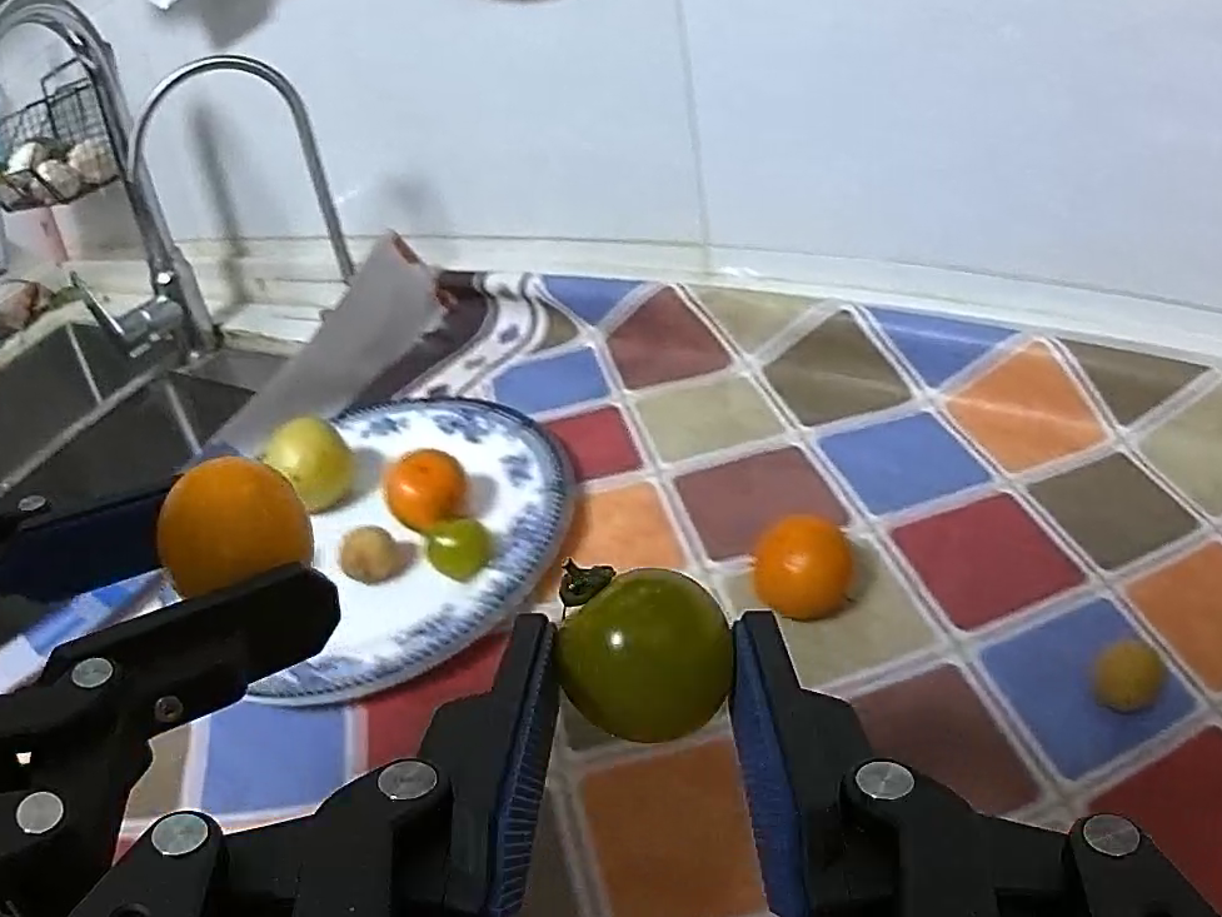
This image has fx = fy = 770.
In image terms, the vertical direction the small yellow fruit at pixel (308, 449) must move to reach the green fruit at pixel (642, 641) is down.
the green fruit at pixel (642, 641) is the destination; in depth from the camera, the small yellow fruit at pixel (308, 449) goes closer
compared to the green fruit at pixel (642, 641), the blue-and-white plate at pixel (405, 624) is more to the left in this shot.
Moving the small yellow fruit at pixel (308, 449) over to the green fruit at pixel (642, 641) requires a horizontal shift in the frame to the right.
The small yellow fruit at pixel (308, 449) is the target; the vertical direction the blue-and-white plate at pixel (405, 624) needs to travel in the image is up.
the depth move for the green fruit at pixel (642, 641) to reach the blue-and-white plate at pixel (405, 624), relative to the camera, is farther
